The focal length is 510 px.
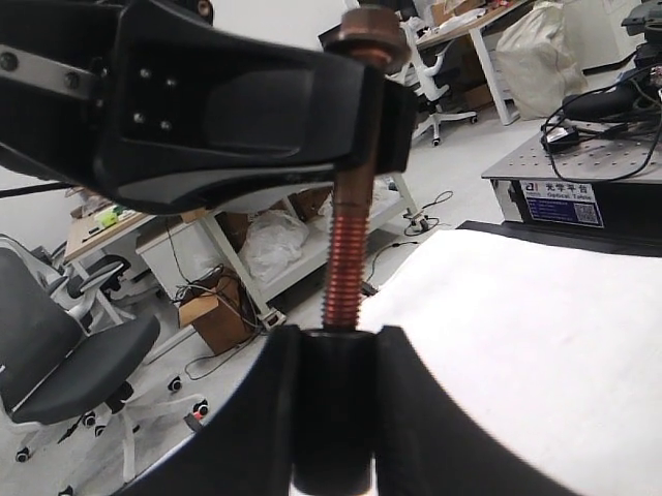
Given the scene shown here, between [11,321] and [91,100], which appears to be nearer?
[91,100]

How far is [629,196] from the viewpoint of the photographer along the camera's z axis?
0.590 m

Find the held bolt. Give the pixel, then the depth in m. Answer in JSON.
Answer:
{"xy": [348, 248], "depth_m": 0.123}

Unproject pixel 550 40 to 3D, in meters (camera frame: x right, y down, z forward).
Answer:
(1.166, -1.005, 2.759)

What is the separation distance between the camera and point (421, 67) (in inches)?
133.21

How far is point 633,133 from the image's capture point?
662 mm

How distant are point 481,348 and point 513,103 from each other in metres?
3.075

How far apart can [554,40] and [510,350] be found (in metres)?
2.740

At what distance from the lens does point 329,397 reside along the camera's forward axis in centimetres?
10.4

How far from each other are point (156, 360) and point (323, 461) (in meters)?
2.644

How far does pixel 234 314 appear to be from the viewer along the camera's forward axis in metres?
2.188

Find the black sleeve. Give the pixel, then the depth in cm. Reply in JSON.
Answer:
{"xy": [331, 413], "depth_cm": 10.4}

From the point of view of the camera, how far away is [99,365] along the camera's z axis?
1794 millimetres

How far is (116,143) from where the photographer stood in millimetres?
147

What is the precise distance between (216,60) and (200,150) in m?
0.026

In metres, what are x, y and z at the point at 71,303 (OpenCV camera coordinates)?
(-1.235, 0.363, 2.376)

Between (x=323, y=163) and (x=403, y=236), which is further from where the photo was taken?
(x=403, y=236)

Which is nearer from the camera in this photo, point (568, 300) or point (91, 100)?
point (91, 100)

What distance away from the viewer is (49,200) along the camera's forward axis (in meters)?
3.403
